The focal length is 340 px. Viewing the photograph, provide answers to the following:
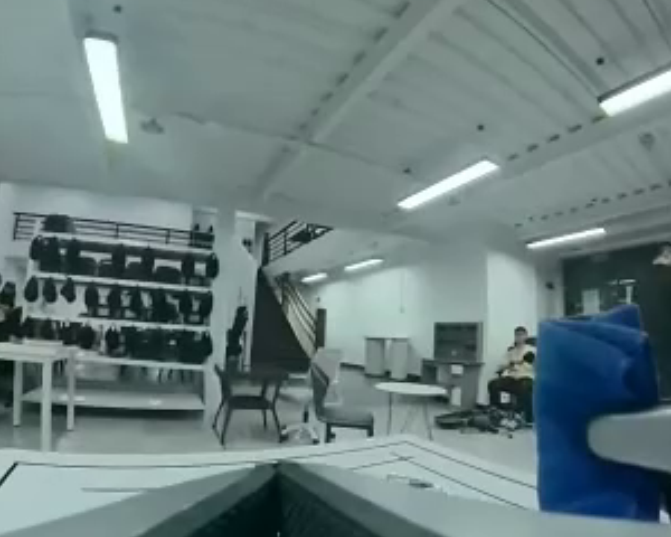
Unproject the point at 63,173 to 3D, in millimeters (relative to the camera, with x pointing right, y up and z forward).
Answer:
(-3095, 1191, 3087)

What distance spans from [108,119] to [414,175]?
3.021m

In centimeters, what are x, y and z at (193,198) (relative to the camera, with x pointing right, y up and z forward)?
(-174.6, 91.2, 393.0)

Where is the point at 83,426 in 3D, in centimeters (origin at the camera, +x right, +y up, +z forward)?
(-215.9, -138.3, 223.5)

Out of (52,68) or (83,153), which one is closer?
(52,68)

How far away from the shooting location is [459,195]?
151.17 inches

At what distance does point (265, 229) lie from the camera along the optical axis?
658.8 centimetres

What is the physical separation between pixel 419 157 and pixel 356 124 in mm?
848

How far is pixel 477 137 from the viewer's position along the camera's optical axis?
305.7cm

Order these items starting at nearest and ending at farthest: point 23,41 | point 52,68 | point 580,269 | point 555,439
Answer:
point 555,439 < point 23,41 < point 52,68 < point 580,269

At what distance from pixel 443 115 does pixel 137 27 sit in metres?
2.418

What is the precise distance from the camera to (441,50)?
2.093 meters

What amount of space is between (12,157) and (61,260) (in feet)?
5.353

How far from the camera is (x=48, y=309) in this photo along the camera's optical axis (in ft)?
8.201

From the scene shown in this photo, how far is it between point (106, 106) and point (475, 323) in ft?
16.209

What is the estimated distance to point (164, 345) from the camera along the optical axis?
3.110 m

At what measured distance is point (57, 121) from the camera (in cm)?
238.6

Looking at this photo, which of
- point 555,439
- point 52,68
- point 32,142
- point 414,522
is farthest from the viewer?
point 32,142

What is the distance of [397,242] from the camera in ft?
18.907

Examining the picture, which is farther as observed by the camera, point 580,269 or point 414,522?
point 580,269

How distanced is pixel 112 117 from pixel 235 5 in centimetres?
119.6

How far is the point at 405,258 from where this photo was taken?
5.610 meters

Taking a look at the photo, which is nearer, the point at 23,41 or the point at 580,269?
the point at 23,41
